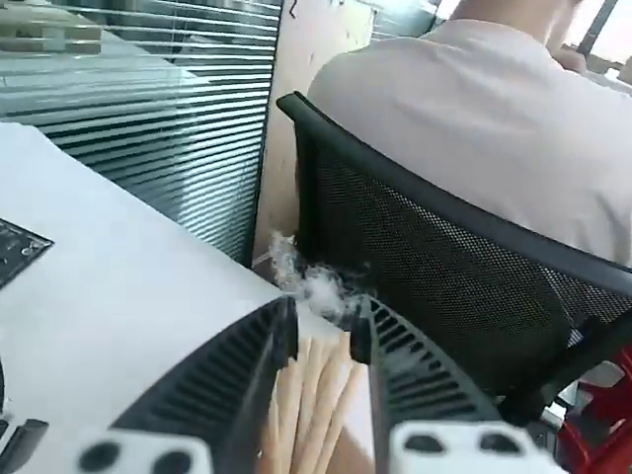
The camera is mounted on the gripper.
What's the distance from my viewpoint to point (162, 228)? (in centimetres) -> 56.2 centimetres or so.
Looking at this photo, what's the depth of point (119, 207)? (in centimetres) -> The depth is 57.5 centimetres.
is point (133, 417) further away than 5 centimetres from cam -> Yes
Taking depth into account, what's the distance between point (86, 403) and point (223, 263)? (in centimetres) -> It comes to 21.6 centimetres.
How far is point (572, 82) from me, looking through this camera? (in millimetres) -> The camera is 427 millimetres from point (572, 82).
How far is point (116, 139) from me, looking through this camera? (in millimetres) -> Depth: 892 millimetres.
